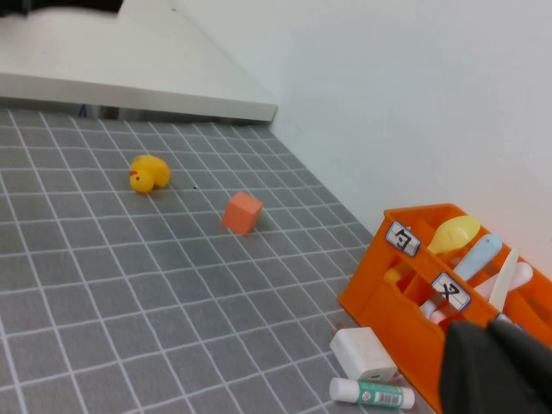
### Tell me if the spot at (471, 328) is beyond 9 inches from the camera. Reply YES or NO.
NO

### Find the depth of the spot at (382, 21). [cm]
73.0 centimeters

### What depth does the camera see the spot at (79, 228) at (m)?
0.543 meters

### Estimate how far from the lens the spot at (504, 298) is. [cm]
50.1 centimeters

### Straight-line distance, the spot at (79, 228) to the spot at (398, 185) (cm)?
42.2 centimeters

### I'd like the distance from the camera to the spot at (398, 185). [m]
0.729 meters

